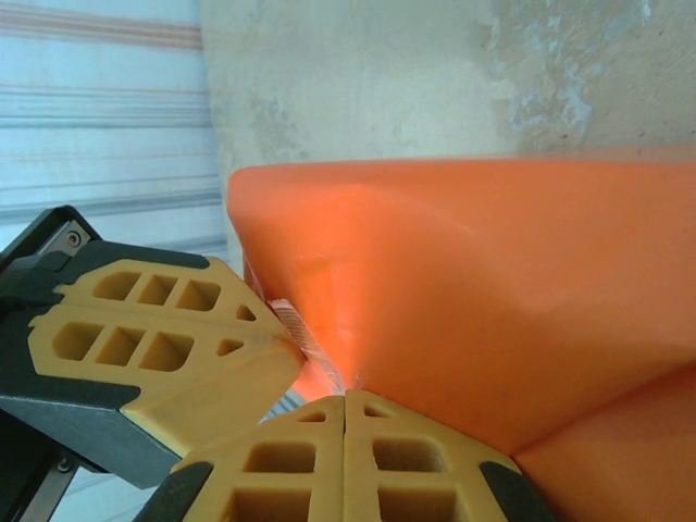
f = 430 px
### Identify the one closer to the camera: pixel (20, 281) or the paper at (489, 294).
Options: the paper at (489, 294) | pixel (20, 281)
the paper at (489, 294)

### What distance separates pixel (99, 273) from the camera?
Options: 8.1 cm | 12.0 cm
12.0 cm

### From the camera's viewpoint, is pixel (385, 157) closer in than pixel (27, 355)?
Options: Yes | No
No

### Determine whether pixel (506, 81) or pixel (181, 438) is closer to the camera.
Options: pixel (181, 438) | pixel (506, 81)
pixel (181, 438)

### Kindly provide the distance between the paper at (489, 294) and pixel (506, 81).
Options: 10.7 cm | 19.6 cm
19.6 cm

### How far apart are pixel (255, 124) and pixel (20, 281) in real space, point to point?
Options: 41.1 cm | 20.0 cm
41.1 cm

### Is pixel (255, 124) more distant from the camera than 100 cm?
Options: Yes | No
No

